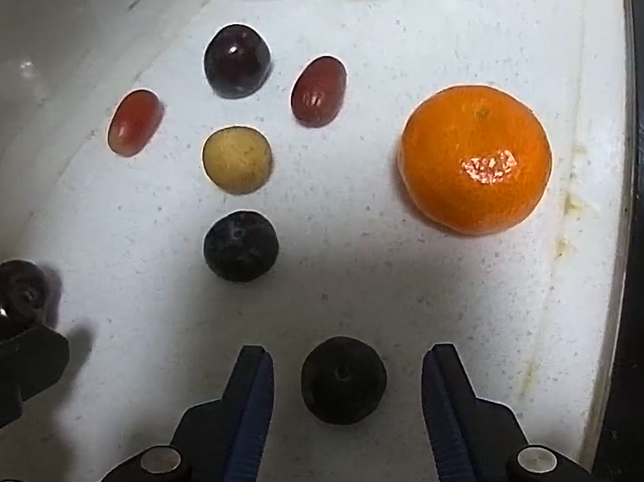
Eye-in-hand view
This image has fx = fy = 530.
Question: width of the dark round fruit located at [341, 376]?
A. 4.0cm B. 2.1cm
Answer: B

